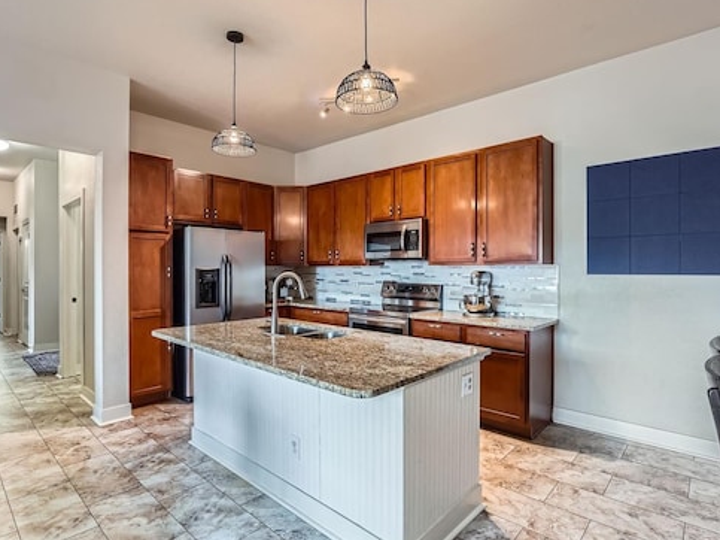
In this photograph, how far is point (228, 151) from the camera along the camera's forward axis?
2951mm

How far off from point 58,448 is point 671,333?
4.45 metres

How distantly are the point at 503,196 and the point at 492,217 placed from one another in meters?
0.19

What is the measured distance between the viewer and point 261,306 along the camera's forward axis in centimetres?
456

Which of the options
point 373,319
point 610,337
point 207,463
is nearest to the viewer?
point 207,463

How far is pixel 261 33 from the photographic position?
2874mm

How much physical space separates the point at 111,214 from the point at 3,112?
970 millimetres

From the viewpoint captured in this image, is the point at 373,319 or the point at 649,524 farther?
the point at 373,319

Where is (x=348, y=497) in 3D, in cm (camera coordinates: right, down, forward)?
(-6, 106, 195)

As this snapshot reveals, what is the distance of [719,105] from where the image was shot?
9.58 ft

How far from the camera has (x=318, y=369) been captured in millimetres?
1737

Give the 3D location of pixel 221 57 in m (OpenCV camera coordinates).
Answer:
(-1.06, -1.62, 3.18)

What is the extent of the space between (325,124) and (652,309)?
11.6 ft

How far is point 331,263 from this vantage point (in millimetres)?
4983

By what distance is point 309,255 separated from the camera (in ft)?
17.2

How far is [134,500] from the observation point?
7.48 ft

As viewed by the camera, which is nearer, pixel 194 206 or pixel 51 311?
pixel 194 206

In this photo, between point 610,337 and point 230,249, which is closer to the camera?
point 610,337

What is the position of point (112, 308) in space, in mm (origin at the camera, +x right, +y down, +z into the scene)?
(-2118, 325, 3504)

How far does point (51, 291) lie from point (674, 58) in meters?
7.93

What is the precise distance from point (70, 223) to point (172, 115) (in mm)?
1827

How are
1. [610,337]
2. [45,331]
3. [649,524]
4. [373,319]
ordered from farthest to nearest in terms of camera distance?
1. [45,331]
2. [373,319]
3. [610,337]
4. [649,524]

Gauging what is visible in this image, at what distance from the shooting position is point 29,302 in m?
6.51
